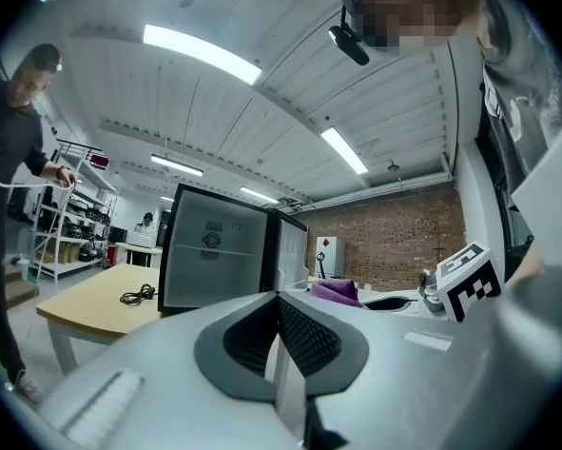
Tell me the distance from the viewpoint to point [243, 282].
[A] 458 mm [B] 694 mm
B
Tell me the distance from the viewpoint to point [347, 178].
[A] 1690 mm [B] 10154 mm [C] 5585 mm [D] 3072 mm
D
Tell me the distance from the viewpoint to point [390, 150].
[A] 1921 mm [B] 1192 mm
A
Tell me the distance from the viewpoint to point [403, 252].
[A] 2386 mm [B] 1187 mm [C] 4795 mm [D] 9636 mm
A
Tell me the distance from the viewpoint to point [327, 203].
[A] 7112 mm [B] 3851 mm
B
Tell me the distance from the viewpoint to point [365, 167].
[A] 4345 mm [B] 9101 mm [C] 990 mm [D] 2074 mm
D
